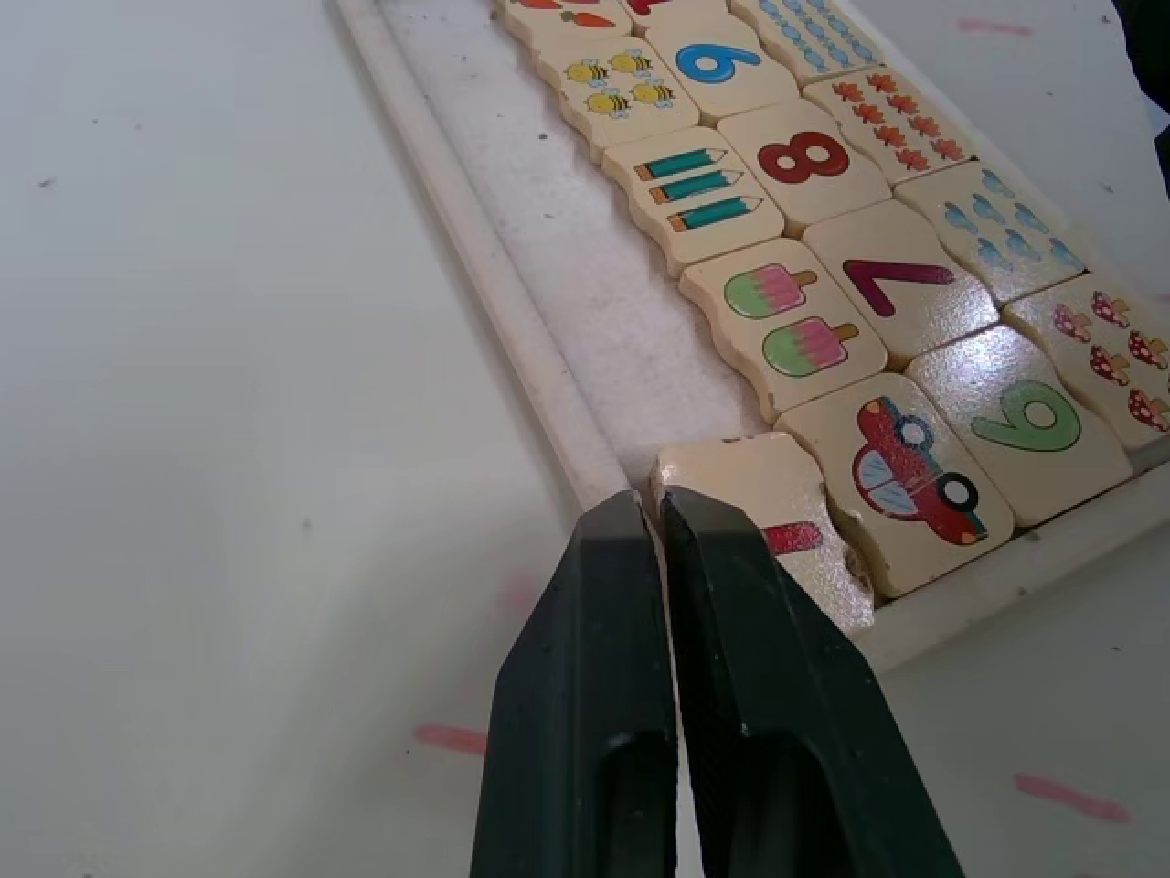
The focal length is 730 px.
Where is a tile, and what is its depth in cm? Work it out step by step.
Location: (916, 503)
Endpoints: (846, 389), (954, 567)
Apparent span = sqrt((954 - 846)^2 + (567 - 389)^2) = 208 px
True span ≈ 3.5 cm
Distance from the camera = focal length * true span / apparent span = 730 * 3.5 / 208 = 12.3 cm
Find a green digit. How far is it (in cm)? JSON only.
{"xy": [1026, 430], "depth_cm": 12.9}
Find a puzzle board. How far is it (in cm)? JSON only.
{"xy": [587, 310], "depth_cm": 13.9}
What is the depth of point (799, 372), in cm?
13.1
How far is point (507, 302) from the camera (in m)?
0.14
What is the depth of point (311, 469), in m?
0.12
